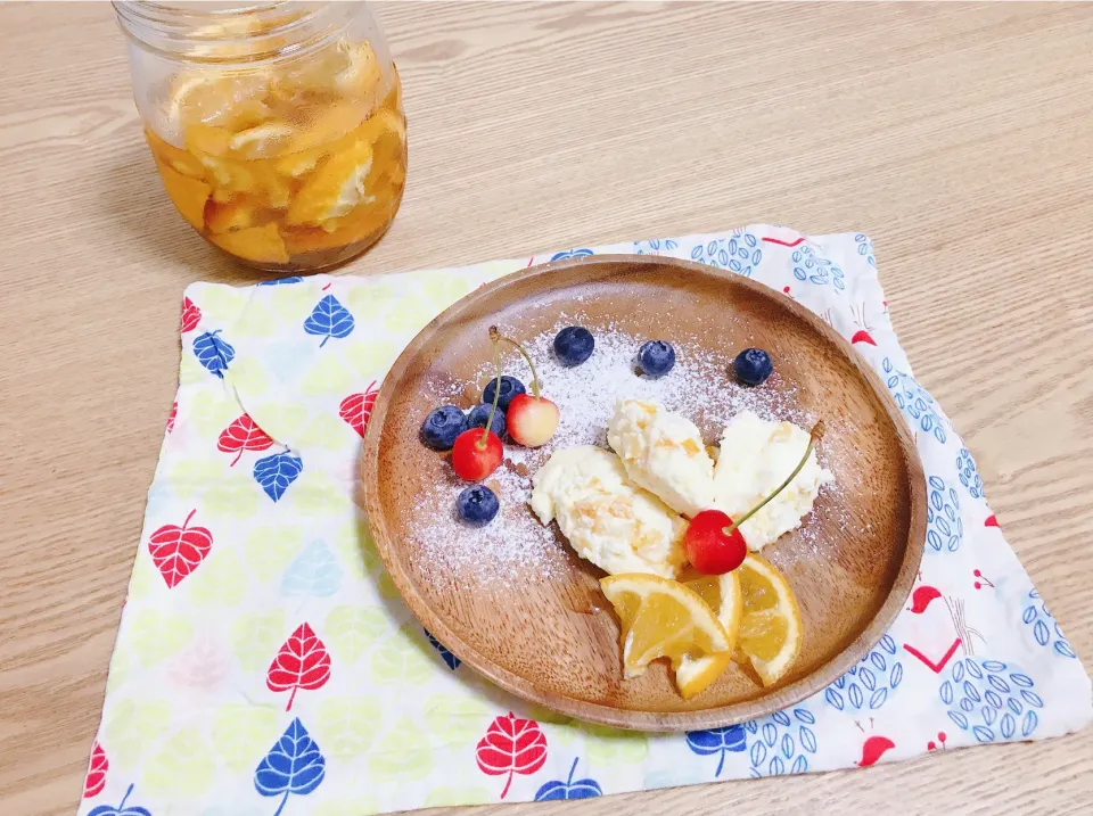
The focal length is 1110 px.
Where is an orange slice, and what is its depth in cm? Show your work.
Location: (767, 619)
Opposite edges: (757, 555), (777, 681)
Apparent size = √((777 - 757)² + (681 - 555)²) = 128 px
Actual size ≈ 4.3 cm
Depth = focal length · actual size / apparent size = 1110 · 4.3 / 128 = 37.3 cm
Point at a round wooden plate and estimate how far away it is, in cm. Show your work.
Location: (563, 601)
Opposite edges: (367, 478), (922, 514)
Apparent size = √((922 - 367)² + (514 - 478)²) = 556 px
Actual size ≈ 20.6 cm
Depth = focal length · actual size / apparent size = 1110 · 20.6 / 556 = 41.1 cm
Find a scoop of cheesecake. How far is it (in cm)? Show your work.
Location: (608, 513)
Opposite edges: (543, 466), (680, 567)
Apparent size = √((680 - 543)² + (567 - 466)²) = 170 px
Actual size ≈ 6.1 cm
Depth = focal length · actual size / apparent size = 1110 · 6.1 / 170 = 39.8 cm
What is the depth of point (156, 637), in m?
0.400
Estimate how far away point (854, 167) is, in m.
0.567
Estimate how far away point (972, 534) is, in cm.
42.6
